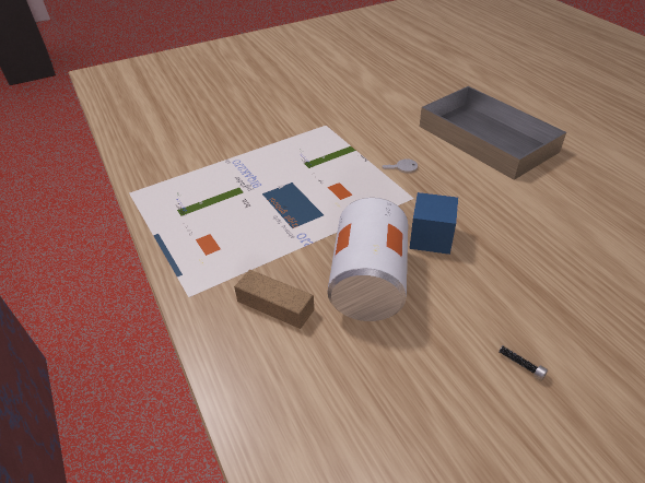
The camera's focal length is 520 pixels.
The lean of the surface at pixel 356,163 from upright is 90°.
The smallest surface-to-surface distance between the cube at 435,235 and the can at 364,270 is 7 mm.
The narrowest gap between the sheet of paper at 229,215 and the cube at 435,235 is 36 mm.
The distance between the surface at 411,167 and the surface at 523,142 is 173 mm.
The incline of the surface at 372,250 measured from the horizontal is 4°.
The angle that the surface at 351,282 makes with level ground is 89°.
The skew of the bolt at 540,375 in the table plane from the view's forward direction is 45°.
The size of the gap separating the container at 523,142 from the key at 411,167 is 72 mm.
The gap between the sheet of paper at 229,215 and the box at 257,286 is 20 mm.
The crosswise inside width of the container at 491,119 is 95 mm.
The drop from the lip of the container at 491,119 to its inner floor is 29 mm.
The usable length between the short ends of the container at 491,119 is 167 mm.
